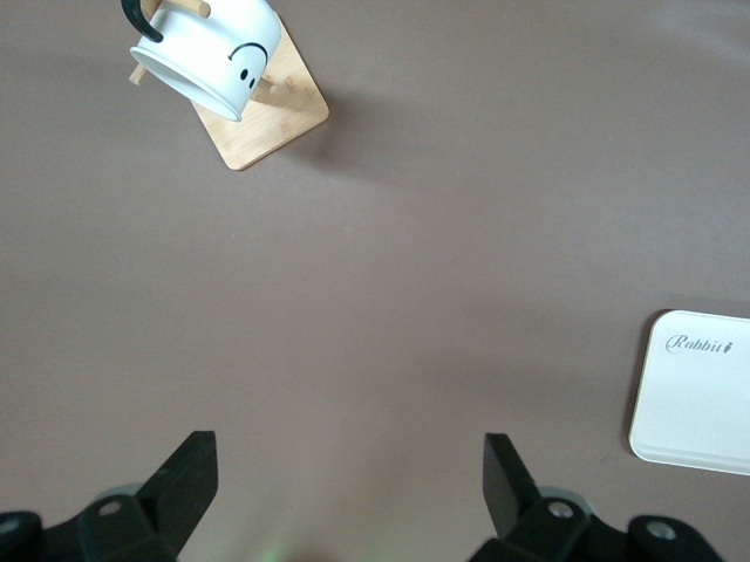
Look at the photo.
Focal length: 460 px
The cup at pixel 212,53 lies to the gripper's left.
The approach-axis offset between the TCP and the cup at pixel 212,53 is 19.2 cm.
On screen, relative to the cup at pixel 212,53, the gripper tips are lower.
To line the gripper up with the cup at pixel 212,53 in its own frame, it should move 11.4 cm to the left and 22.0 cm up.
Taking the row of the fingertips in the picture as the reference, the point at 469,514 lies below it.
